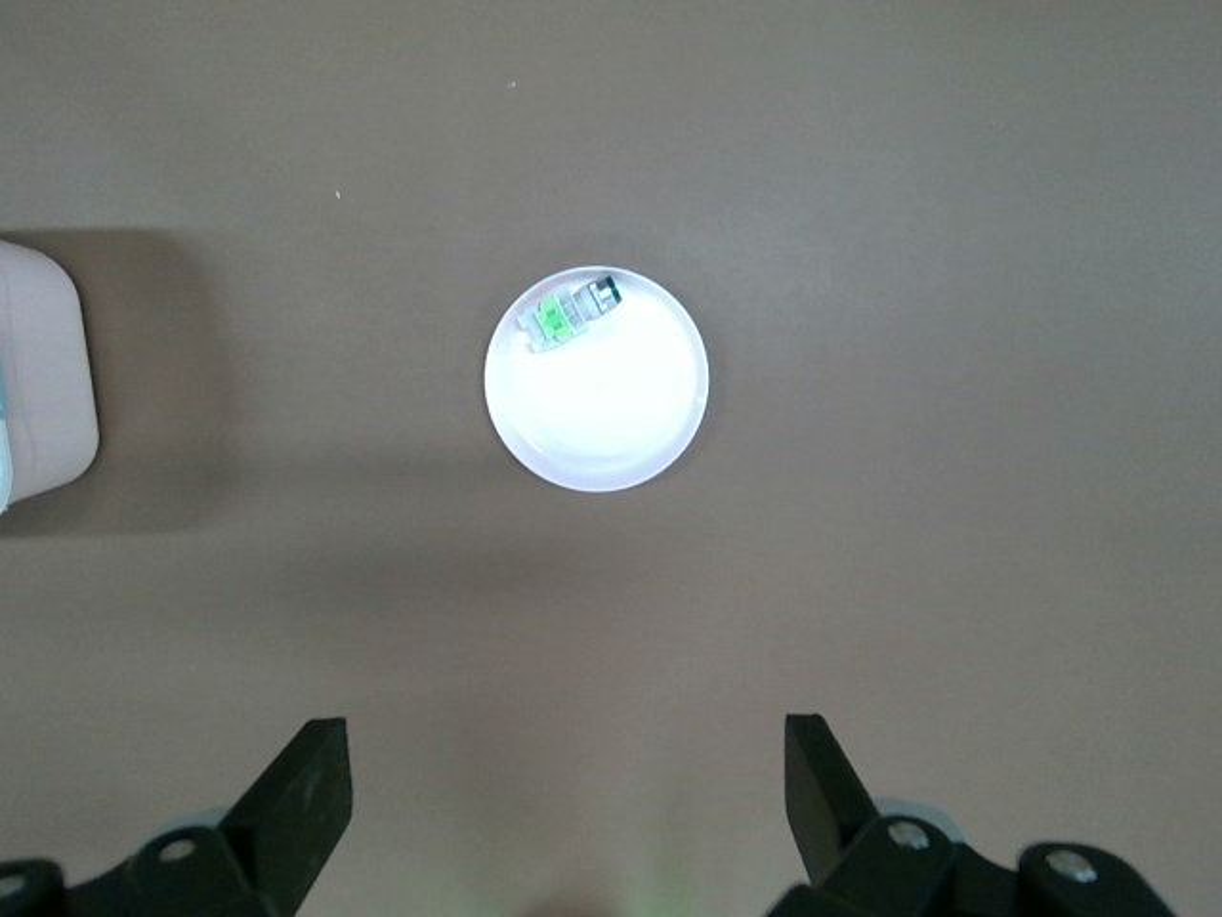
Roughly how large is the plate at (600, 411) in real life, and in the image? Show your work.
Physical size ≈ 18.5 cm
Edge pixels: (596, 266), (596, 491)
Size in pixels = 491 - 266 = 225 px
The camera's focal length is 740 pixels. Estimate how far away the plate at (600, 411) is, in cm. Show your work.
Depth = focal length * physical size / size in pixels = 740 * 18.5 / 225 = 60.8 cm
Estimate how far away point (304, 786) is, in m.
0.127
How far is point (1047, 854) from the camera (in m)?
0.099
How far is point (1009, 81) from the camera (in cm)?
58.7
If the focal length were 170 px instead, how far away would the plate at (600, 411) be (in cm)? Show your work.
Depth = focal length * physical size / size in pixels = 170 * 18.5 / 225 = 14.0 cm
